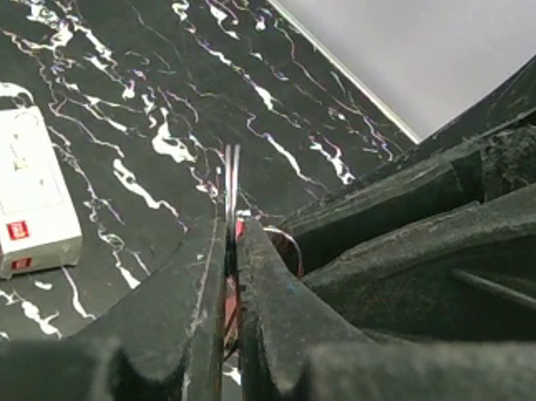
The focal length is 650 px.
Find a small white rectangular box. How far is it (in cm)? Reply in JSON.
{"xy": [24, 199], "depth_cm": 43.1}
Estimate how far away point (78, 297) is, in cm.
44.5
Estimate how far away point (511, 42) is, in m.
0.620
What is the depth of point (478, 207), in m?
0.138
